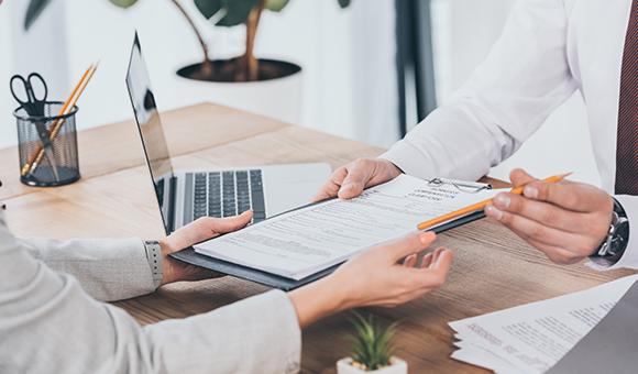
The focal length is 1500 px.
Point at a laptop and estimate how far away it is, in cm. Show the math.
Position in the image: (212, 184)
Edge pixels: (135, 120), (285, 210)
Size in pixels = sqrt((285 - 135)**2 + (210 - 120)**2) = 175 px
True size ~ 21.7 cm
Distance from the camera = focal length * true size / size in pixels = 1500 * 21.7 / 175 = 186.0 cm
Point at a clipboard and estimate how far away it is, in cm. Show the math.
Position in the image: (328, 271)
Edge pixels: (172, 257), (491, 187)
Size in pixels = sqrt((491 - 172)**2 + (257 - 187)**2) = 327 px
True size ~ 32.3 cm
Distance from the camera = focal length * true size / size in pixels = 1500 * 32.3 / 327 = 148.2 cm
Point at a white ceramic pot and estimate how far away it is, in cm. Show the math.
Position in the image: (252, 95)
Edge pixels: (173, 92), (301, 100)
Size in pixels = sqrt((301 - 173)**2 + (100 - 92)**2) = 128 px
True size ~ 22.7 cm
Distance from the camera = focal length * true size / size in pixels = 1500 * 22.7 / 128 = 266.0 cm
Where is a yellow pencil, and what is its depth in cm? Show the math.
Position in the image: (481, 205)
Edge pixels: (417, 227), (571, 173)
Size in pixels = sqrt((571 - 417)**2 + (227 - 173)**2) = 163 px
True size ~ 16.3 cm
Distance from the camera = focal length * true size / size in pixels = 1500 * 16.3 / 163 = 150.0 cm
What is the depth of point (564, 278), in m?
1.590
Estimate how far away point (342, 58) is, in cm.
334.1
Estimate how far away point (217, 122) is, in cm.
219.7
